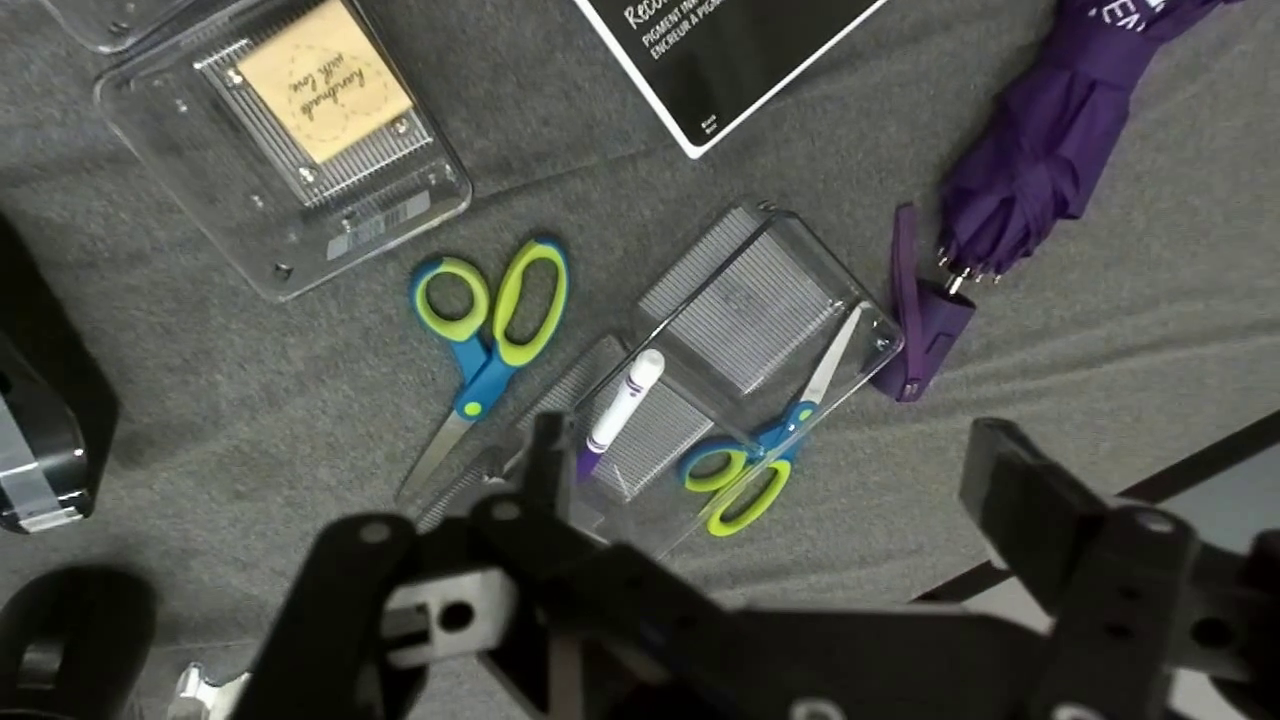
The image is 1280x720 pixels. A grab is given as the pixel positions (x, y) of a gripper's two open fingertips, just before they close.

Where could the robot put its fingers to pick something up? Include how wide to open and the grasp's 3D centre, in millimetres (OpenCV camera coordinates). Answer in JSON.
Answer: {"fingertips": [[294, 196], [417, 266]], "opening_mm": 59, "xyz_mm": [-127, -58, 329]}

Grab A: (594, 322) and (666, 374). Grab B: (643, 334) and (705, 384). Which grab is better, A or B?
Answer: A

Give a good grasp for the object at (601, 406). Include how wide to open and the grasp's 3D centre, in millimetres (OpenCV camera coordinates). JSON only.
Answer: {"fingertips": [[571, 379], [656, 400]], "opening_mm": 56, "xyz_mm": [-16, 16, 432]}

